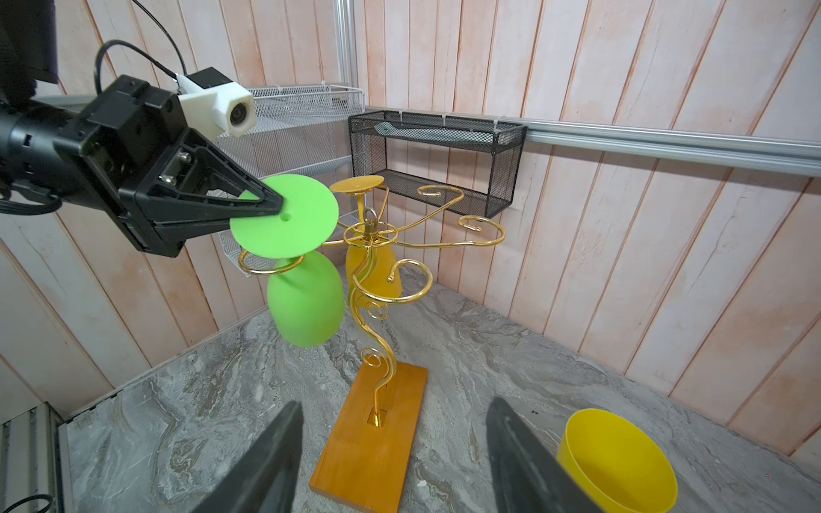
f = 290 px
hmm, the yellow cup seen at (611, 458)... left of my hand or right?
right
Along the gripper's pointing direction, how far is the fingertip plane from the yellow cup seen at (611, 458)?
11.9 cm
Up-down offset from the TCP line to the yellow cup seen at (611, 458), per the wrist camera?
down 22.7 cm
